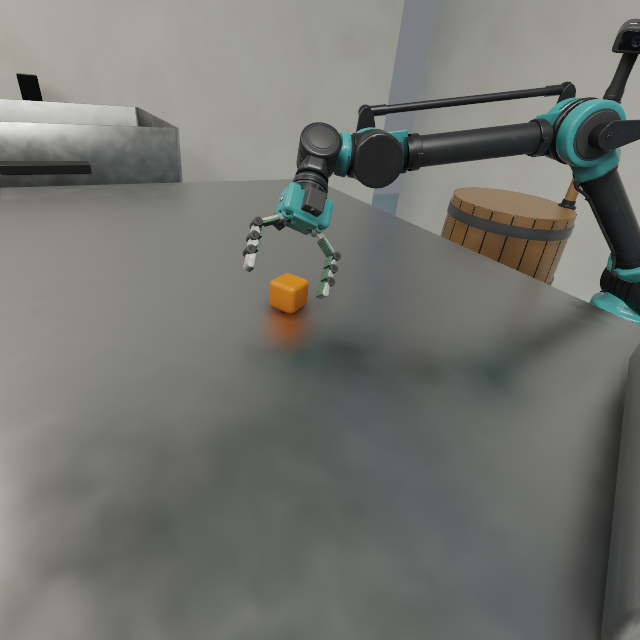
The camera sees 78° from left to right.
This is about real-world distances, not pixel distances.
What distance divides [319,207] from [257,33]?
7.645 ft

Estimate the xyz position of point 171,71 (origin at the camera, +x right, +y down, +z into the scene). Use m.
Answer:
(-0.833, -1.394, 2.206)

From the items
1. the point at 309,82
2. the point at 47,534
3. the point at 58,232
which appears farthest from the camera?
the point at 309,82

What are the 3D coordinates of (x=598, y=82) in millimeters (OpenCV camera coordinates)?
(1709, -1457, 2413)

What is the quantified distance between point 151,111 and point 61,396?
2.314 metres

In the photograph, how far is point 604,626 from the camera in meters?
0.286

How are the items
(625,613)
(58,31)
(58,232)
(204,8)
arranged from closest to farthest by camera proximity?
(625,613) → (58,232) → (58,31) → (204,8)

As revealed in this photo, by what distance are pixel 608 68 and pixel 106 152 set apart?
110.97 inches

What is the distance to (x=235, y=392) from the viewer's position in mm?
472

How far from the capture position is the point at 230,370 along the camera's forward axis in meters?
0.505

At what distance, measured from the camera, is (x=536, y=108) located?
2744 mm

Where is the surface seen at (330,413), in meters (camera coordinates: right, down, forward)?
(0.012, 0.109, 0.457)

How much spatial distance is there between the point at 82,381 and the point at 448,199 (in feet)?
11.707

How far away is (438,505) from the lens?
14.47 inches

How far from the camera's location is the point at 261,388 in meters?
0.482

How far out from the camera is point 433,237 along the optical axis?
1.060 m

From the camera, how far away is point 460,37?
3.113 m

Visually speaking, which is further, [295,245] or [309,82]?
[309,82]

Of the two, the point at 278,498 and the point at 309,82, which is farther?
the point at 309,82

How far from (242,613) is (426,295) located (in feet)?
1.950

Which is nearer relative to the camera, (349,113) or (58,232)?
(58,232)

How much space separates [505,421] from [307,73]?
2.778 meters

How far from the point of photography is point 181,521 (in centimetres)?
33.1
